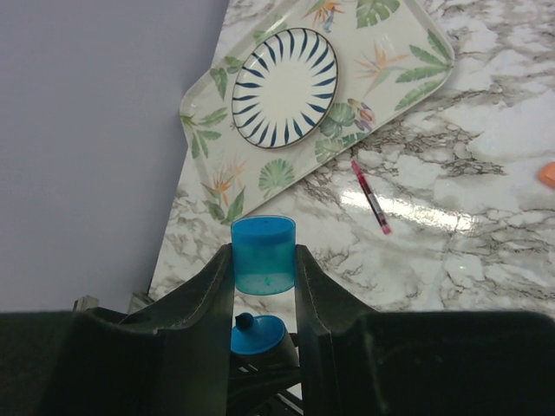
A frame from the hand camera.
How much distance separates the camera from the spot at pixel (371, 102), in cm? Reply in plain English. Answer: Along the camera's viewing axis, the spot at pixel (371, 102) is 48.6 centimeters out.
Checking: how far is the spot at pixel (50, 244) from my camera right now, in cm? Reply in plain English. Answer: The range from the camera to the spot at pixel (50, 244) is 56.2 centimeters.
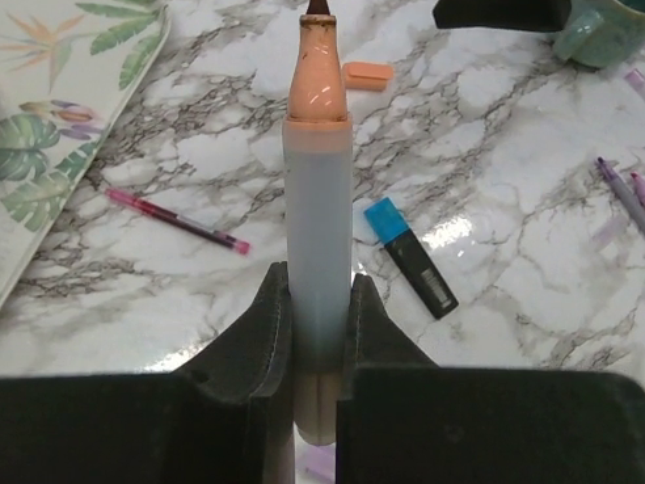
How much distance separates the camera from the spot at pixel (256, 177), in cm? Reply in plain English. Answer: Along the camera's viewing axis, the spot at pixel (256, 177) is 42.3 centimeters out.
Checking: how far is the spot at pixel (47, 214) from my camera right now, in cm? Reply in plain English. Answer: The range from the camera to the spot at pixel (47, 214) is 38.3 centimeters.
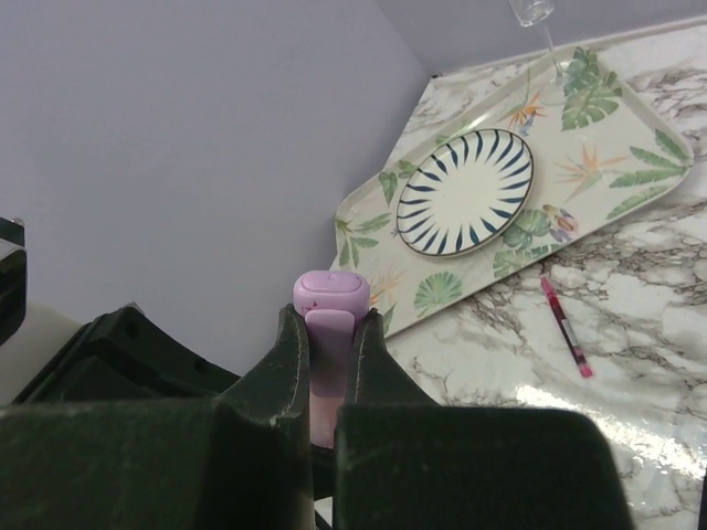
How much distance separates the camera from the spot at pixel (645, 301), in cm? Reply in plain English. Answer: Along the camera's viewing axis, the spot at pixel (645, 301) is 39.8 centimeters out.
Checking: how far is the spot at pixel (367, 424) from my camera right now, in cm? Reply in plain English. Answer: The range from the camera to the spot at pixel (367, 424) is 3.2 centimeters.
